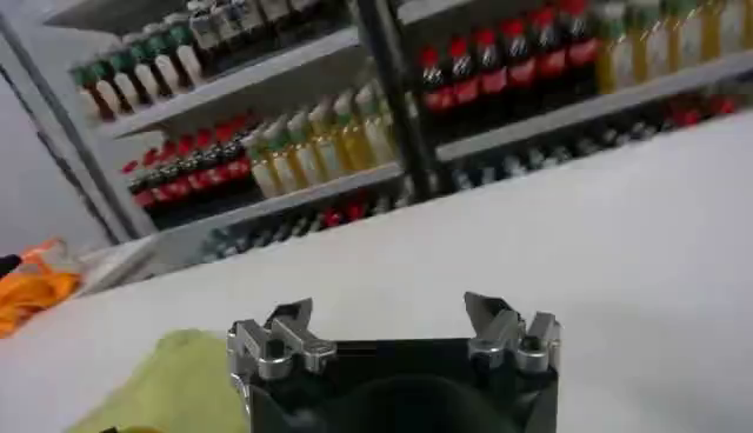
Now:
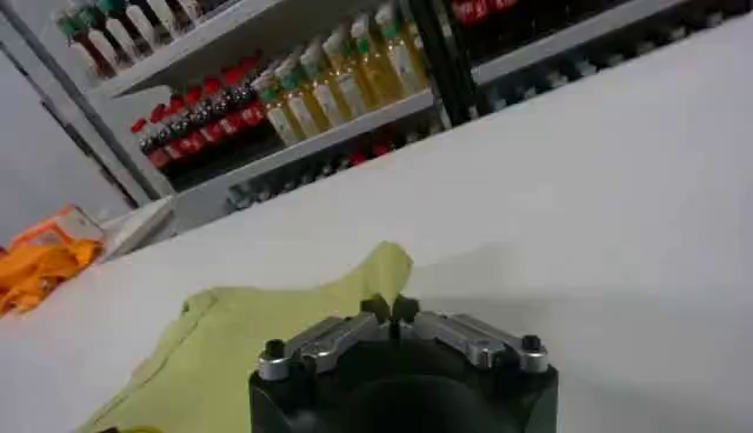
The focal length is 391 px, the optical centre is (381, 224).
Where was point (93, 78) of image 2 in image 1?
[93, 121]
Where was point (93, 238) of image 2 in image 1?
[73, 271]
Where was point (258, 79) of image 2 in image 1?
[247, 137]
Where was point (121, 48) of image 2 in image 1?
[125, 99]
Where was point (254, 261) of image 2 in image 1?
[225, 308]
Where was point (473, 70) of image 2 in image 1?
[437, 149]
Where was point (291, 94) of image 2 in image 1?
[276, 154]
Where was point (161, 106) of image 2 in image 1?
[154, 151]
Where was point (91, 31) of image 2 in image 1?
[99, 81]
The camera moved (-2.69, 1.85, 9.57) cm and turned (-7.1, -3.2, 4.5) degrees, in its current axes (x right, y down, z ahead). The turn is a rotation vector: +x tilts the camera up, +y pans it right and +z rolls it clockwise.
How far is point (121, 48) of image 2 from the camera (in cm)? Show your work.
In image 1: (125, 99)
Lens distortion: small
With the camera's turn undone = (125, 99) rotated by (7.1, 3.2, -4.5) degrees = (134, 69)
Shift in y = 69 - 48 = 21 px
Pixels from centre = 69 - 224 = -155 px
Depth = (focal length · move down - pixels from centre · move ahead) / shift = (391 · 1.85 - (-155) · 9.57) / 21 = (723.35 - (-1483.35)) / 21 = 2206.7 / 21 = 105.1 cm
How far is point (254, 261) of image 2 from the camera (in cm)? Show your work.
In image 1: (225, 308)
Lens distortion: small
With the camera's turn undone = (225, 308) rotated by (7.1, 3.2, -4.5) degrees = (257, 268)
Shift in y = 268 - 261 = 7 px, too small to triangulate
Depth by eye ≈ 42.8 cm
